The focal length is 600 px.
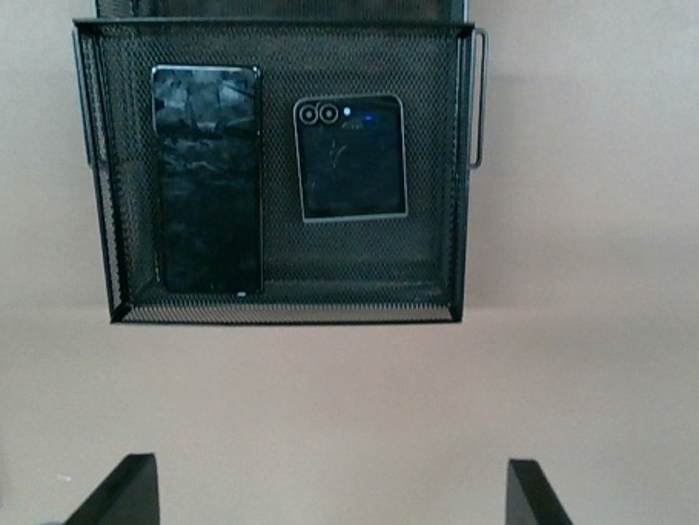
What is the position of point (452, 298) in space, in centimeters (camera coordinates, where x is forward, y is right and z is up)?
(42.2, 7.4, -2.6)

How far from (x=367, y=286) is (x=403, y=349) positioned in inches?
5.45

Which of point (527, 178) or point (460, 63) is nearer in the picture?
point (460, 63)

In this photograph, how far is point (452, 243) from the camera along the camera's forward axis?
0.424 meters

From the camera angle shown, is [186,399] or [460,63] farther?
[186,399]

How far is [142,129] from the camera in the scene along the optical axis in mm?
418

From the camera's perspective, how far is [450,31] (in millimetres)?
373

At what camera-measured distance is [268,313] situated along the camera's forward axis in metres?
0.425

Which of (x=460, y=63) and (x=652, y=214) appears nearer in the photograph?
(x=460, y=63)

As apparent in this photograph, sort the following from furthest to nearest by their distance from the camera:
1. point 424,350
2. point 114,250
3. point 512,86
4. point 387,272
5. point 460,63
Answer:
point 424,350 > point 512,86 > point 387,272 > point 114,250 > point 460,63

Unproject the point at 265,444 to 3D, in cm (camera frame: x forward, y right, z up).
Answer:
(61.3, -8.6, -18.6)

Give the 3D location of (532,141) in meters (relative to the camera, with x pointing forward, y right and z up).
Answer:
(0.528, 0.165, 0.109)

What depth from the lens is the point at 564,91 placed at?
1.693ft

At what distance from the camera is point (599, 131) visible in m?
0.524

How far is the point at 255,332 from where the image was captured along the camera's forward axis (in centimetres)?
58.1

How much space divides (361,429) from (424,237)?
0.785ft

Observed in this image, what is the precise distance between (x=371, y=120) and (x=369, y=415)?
32.8cm

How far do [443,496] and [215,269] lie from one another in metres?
0.372

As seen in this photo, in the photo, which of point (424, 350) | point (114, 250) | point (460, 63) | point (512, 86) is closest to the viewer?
point (460, 63)

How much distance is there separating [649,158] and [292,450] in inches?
17.64

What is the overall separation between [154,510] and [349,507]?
0.520 m

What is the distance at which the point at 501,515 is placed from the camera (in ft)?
2.070

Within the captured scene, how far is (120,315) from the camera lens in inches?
16.67
